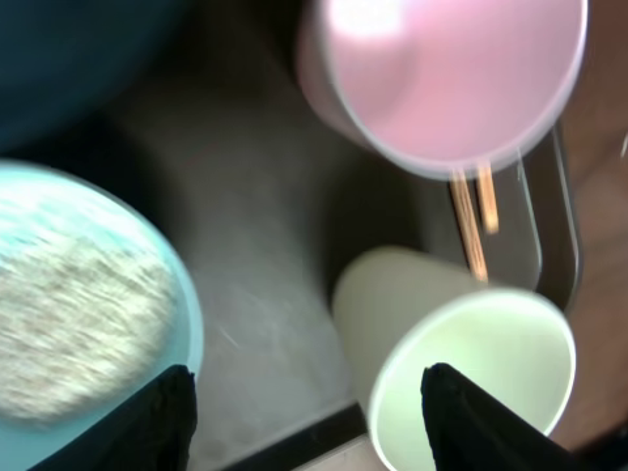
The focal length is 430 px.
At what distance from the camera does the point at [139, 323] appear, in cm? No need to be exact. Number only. 18
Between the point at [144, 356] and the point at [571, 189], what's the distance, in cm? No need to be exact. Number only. 24
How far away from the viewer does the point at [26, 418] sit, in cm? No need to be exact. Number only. 17
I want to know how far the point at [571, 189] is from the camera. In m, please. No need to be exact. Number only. 0.24
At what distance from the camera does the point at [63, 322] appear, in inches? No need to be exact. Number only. 7
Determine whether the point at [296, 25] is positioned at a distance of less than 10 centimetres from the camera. Nope.
